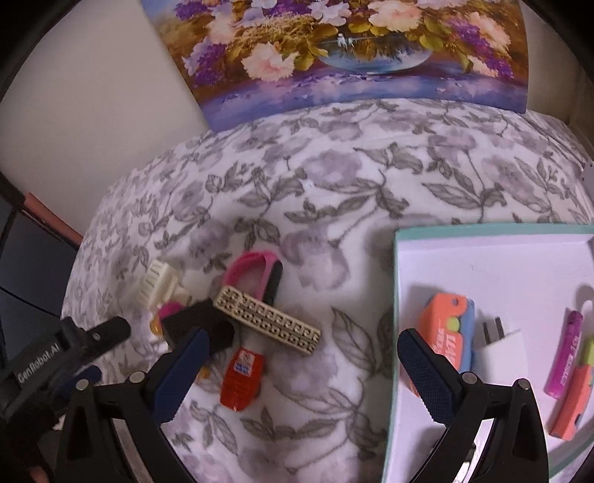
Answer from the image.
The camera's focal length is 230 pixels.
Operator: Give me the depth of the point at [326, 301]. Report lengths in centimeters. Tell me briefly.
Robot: The depth of the point at [326, 301] is 17.7 cm.
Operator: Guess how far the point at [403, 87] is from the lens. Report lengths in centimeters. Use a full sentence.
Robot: The point at [403, 87] lies at roughly 24.2 cm from the camera.
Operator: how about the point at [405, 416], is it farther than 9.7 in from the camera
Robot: Nope.
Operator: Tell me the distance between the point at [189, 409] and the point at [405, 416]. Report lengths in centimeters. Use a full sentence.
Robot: In the real scene, the point at [189, 409] and the point at [405, 416] are separated by 19.1 cm, point to point.
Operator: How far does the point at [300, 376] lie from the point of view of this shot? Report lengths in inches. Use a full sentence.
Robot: From the lens, the point at [300, 376] is about 6.2 in away.
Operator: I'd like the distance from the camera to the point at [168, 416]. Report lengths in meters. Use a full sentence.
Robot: From where the picture was taken, the point at [168, 416] is about 0.059 m away.
